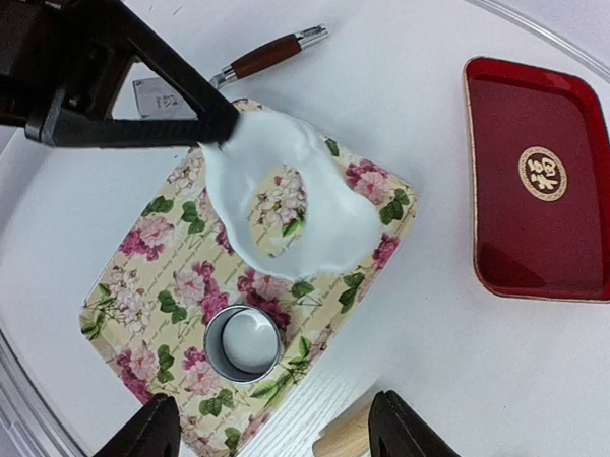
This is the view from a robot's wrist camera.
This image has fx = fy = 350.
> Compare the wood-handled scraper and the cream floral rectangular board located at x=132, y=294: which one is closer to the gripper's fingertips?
the cream floral rectangular board
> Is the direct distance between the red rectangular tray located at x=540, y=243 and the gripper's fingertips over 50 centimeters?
no
